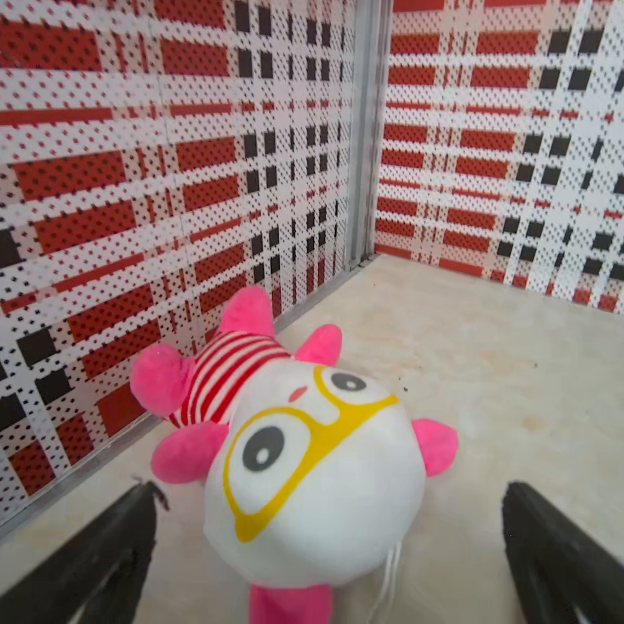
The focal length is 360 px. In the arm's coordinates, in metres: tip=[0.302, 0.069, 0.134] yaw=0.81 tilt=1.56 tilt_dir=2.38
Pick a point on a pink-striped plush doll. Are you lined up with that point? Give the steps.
Pink-striped plush doll: pixel (309, 470)
Going straight down, the gripper lands: below the picture
Offset right in the picture ≈ -0.005 m
Offset up in the picture ≈ 0.050 m
Picture right, in the arm's axes = (cos(yaw), sin(yaw)) = (cos(0.81), sin(0.81)) = (0.689, 0.724)
Picture up, in the arm's axes = (-sin(yaw), cos(yaw)) = (-0.724, 0.689)
Move = offset right × picture right + offset up × picture up = -0.005 × (0.689, 0.724) + 0.050 × (-0.724, 0.689) = (-0.040, 0.031) m
New position = tip + move = (0.302, 0.069) + (-0.040, 0.031) = (0.262, 0.100) m
Distance to move = √((-0.040)² + 0.031²) = 0.051 m
Lined up (within 0.02 m)? 0.051 ≥ 0.02, so no
